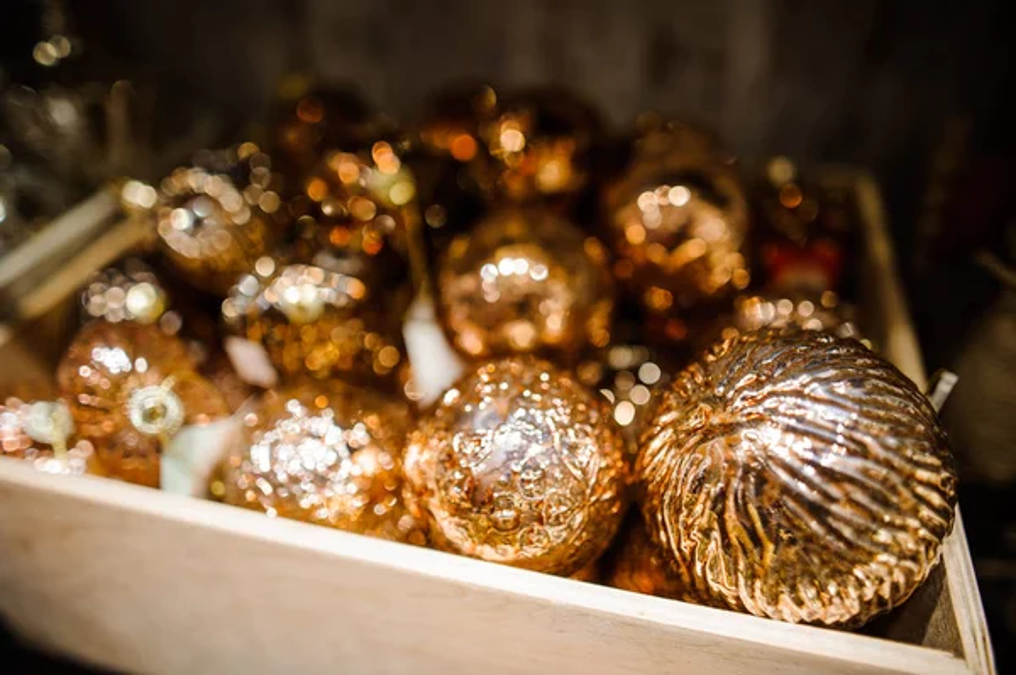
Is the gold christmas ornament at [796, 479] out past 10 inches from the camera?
yep

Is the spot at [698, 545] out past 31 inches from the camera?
nope

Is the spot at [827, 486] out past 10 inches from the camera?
yep

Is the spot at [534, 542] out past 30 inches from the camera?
nope

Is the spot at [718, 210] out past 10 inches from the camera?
yep

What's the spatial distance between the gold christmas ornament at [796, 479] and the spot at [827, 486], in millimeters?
Approximately 9 millimeters.

